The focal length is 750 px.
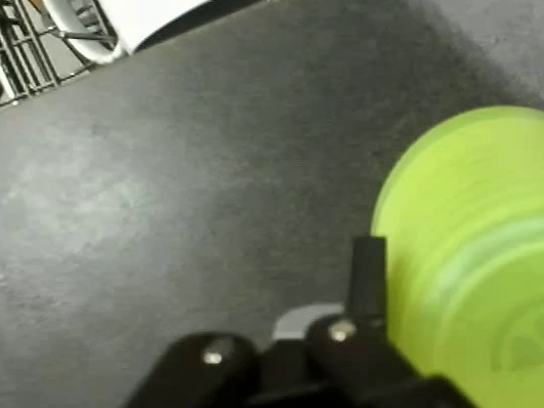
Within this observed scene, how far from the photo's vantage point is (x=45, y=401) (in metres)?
0.24

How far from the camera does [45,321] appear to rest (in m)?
0.24

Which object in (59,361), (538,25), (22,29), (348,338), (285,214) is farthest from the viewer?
(22,29)

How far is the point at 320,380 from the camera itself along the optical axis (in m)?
0.11

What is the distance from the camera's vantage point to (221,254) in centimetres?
22.5

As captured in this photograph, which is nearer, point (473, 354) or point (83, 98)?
point (473, 354)

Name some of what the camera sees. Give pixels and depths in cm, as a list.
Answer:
- cup [536,244]: 12.7 cm

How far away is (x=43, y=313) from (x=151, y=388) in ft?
0.46

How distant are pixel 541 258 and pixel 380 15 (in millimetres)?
100

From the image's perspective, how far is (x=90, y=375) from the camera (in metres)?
0.24

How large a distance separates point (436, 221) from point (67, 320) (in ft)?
0.44

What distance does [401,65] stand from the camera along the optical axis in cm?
20.5

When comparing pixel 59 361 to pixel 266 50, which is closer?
pixel 266 50

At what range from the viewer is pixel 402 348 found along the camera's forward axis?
0.14 metres

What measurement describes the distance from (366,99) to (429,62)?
21 millimetres

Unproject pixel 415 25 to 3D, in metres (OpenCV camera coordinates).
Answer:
(0.039, -0.049, 0.203)

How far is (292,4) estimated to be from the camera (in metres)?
0.21

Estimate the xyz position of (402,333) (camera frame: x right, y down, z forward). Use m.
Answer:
(0.024, 0.024, 0.138)
